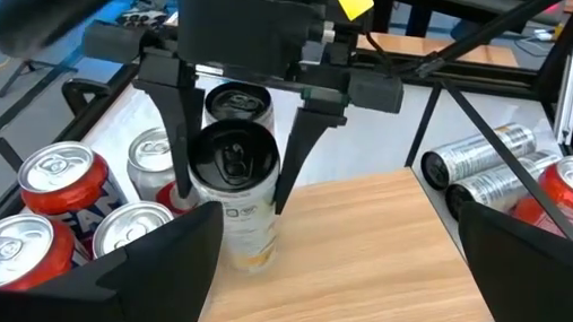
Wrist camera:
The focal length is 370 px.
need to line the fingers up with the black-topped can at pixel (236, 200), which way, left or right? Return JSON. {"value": "left"}
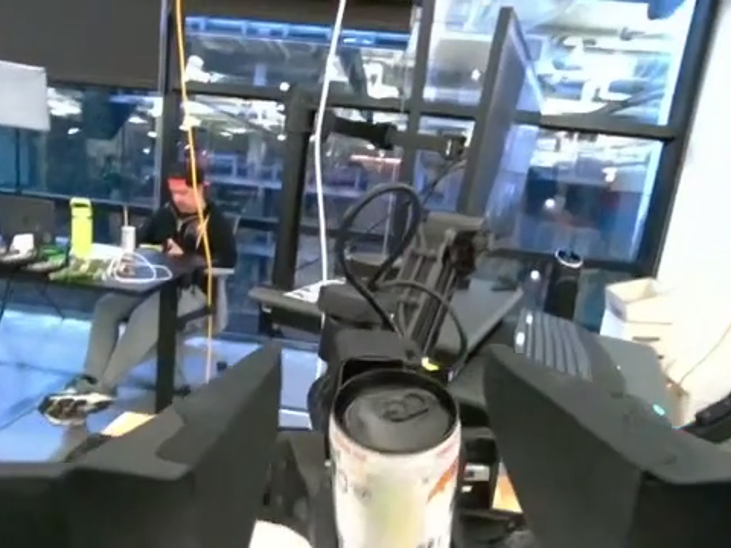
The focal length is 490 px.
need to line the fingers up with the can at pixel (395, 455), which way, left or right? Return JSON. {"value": "right"}
